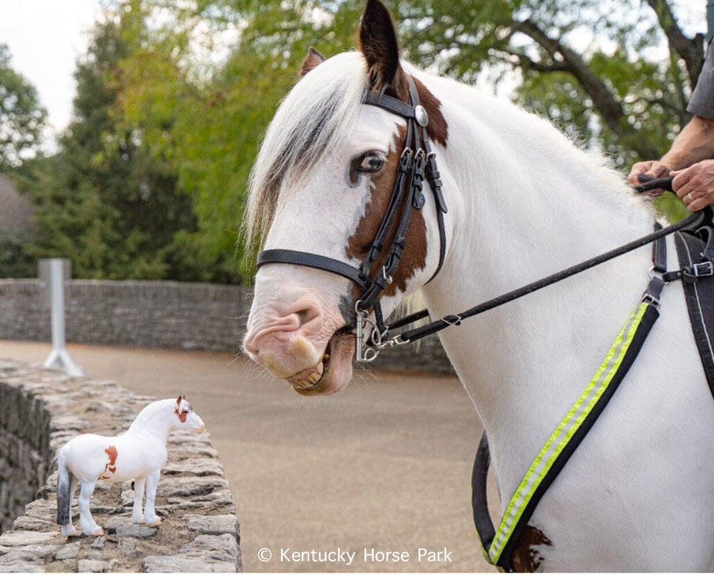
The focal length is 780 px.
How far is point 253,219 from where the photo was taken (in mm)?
2080

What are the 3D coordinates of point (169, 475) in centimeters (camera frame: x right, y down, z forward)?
(-77, 77, 321)

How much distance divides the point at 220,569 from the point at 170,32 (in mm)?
12194

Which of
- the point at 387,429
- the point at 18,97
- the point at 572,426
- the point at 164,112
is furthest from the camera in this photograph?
the point at 18,97

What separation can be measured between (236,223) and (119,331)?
23.3ft

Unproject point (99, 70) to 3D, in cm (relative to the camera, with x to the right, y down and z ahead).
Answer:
(-486, -410, 1485)

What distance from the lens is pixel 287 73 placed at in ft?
36.3

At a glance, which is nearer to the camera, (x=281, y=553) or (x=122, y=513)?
(x=122, y=513)

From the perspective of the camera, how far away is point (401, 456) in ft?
25.6

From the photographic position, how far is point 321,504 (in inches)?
243

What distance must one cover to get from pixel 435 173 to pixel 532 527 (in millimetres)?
963

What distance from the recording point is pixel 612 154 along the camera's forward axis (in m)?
2.69

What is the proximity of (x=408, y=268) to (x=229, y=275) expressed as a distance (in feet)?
74.0

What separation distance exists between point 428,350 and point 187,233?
513 inches

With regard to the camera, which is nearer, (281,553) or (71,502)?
(71,502)

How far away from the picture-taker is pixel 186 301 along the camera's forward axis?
17344 mm

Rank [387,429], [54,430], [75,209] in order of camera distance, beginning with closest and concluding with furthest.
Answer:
[54,430]
[387,429]
[75,209]

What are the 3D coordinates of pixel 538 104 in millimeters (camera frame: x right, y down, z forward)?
(2723, -2740, 11766)

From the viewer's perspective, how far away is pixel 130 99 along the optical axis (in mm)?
13766

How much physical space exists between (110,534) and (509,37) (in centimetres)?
920

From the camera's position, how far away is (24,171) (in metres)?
45.5

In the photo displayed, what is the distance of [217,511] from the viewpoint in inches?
111

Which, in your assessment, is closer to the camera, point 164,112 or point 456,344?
point 456,344
